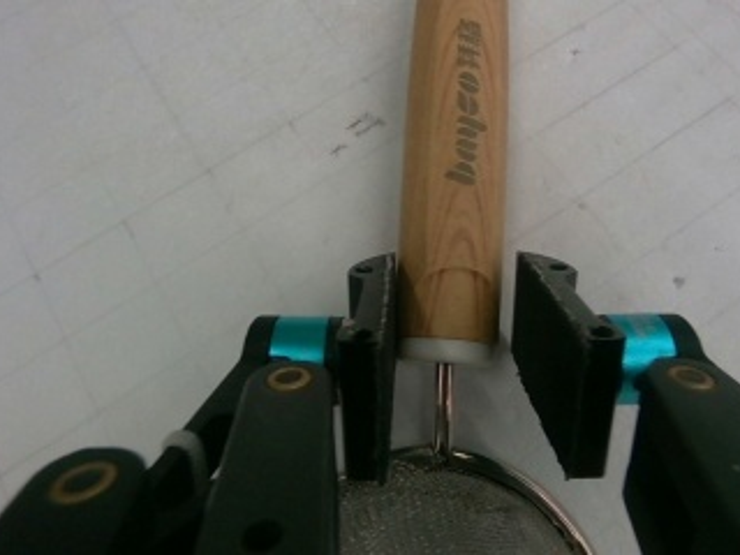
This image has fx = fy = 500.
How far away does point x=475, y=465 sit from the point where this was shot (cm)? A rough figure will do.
~9cm.
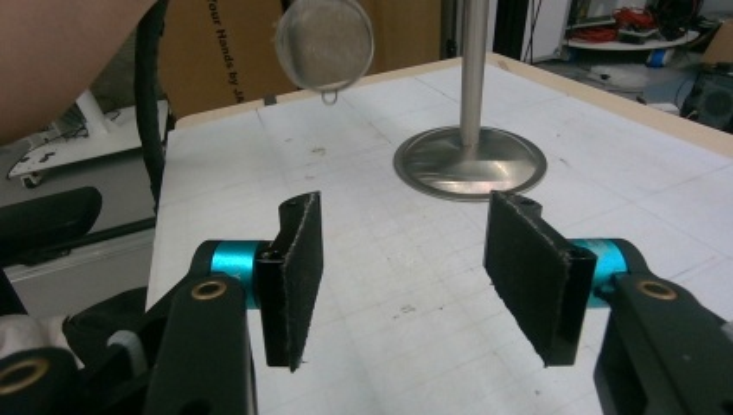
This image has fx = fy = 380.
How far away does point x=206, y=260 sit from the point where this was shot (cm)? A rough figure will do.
~8cm.
